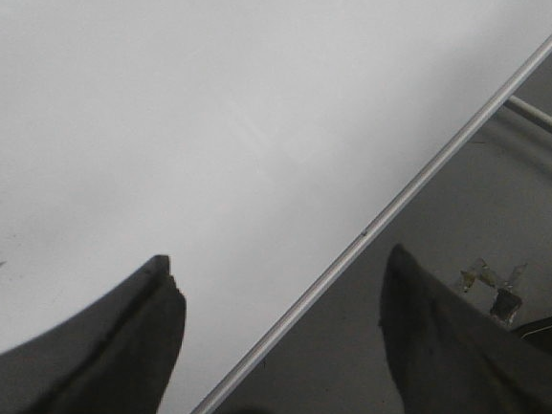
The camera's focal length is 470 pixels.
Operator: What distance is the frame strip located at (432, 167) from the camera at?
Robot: 473 mm
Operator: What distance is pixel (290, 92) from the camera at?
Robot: 368 mm
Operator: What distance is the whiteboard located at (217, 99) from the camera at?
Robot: 342 mm
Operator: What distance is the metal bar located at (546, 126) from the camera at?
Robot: 1137 mm
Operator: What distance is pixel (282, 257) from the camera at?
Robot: 421 mm
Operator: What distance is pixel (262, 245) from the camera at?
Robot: 406 mm
